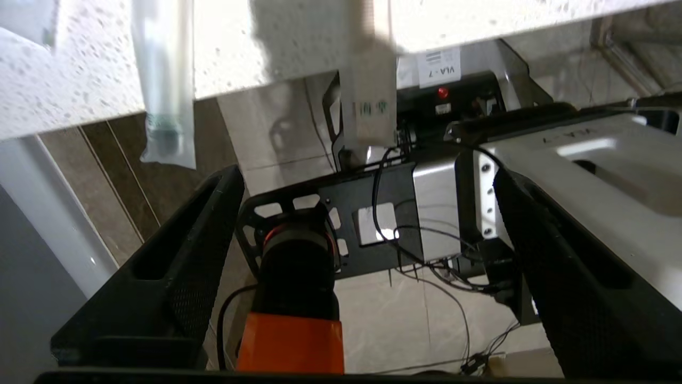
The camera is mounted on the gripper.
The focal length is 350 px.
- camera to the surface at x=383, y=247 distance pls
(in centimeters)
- Roughly 47.5 cm.
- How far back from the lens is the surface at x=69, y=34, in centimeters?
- Roughly 21.6 cm from the viewpoint.
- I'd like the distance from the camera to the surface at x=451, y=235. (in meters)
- Depth: 0.455 m.
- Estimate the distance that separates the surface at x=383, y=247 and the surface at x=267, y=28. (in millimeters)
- Straight line: 327 mm.
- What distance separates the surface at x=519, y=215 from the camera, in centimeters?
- The surface at x=519, y=215 sits about 11.4 cm away.
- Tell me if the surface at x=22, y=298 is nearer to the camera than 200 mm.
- No
